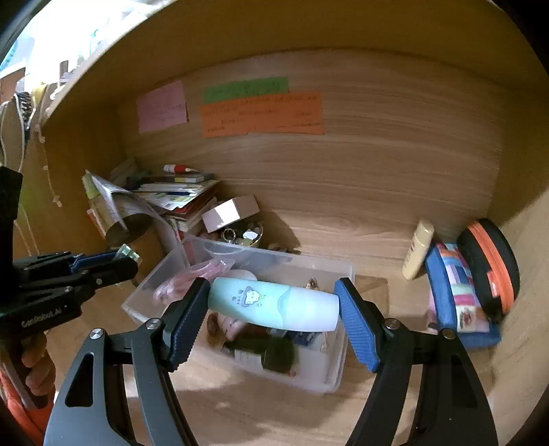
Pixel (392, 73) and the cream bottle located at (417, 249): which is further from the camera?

Farther: the cream bottle located at (417, 249)

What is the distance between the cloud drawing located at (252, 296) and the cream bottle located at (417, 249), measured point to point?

Just about 0.281 m.

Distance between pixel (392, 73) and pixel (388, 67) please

Around 0.010 m, point to point.

